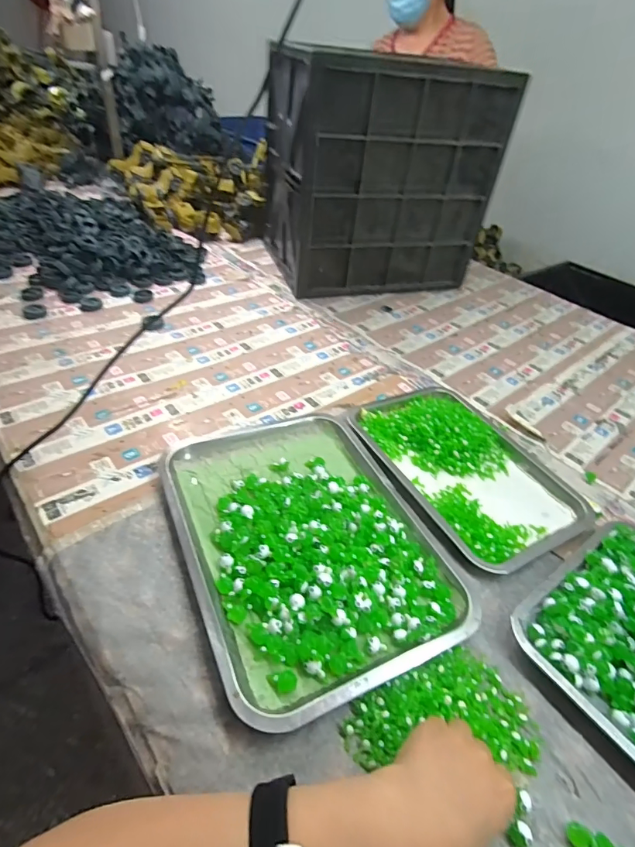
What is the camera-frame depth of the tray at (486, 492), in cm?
62.3
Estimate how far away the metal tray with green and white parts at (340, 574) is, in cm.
50.6
